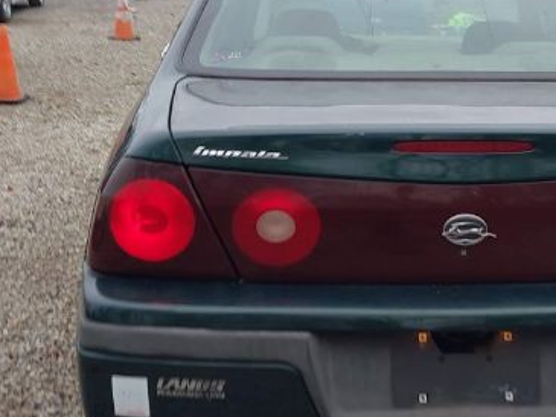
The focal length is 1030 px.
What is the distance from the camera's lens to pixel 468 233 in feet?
7.37

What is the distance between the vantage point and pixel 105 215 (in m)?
2.40

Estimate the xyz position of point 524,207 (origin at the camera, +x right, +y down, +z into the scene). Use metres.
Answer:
(0.55, 0.00, 2.24)

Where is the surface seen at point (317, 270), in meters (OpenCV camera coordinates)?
(0.09, 0.14, 2.30)

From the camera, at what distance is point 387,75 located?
111 inches

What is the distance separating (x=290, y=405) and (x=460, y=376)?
380 millimetres

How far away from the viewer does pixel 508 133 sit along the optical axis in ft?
7.40

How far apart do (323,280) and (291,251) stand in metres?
0.10

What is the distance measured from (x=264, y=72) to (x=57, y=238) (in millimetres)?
2875

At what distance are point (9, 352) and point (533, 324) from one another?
96.2 inches

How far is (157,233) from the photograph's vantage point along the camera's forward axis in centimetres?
235

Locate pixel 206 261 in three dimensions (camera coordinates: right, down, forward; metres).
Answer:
(-0.16, 0.12, 2.34)

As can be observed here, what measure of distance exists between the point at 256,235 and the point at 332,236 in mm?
168

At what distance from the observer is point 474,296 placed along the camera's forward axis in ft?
7.40

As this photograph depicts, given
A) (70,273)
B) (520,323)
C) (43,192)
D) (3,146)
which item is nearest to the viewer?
(520,323)

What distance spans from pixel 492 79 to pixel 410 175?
0.67m

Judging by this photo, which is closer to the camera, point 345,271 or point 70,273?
point 345,271

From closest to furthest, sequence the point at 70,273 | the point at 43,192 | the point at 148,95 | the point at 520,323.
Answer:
the point at 520,323 < the point at 148,95 < the point at 70,273 < the point at 43,192

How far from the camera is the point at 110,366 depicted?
91.3 inches

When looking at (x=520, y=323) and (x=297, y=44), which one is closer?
(x=520, y=323)

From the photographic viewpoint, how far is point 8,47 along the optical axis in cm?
1005

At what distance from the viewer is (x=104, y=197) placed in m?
2.42

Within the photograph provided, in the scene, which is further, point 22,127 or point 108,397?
point 22,127
